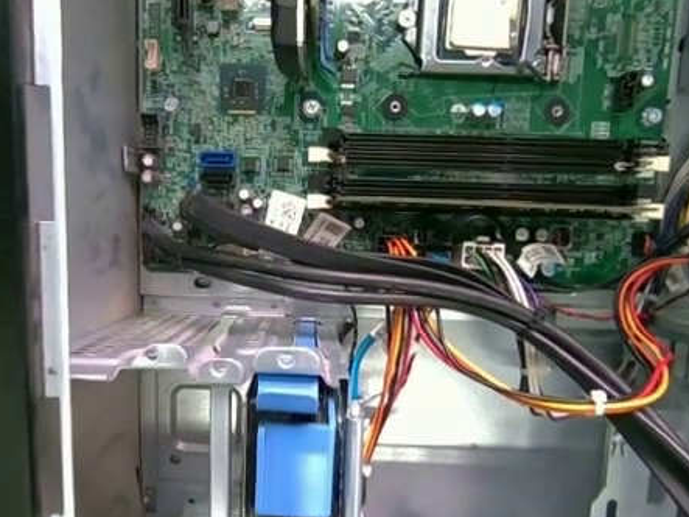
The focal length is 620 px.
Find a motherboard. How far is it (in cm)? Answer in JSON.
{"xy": [433, 103], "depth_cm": 28.4}
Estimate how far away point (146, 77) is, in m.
0.287
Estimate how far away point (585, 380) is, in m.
0.228
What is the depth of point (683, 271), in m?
0.283
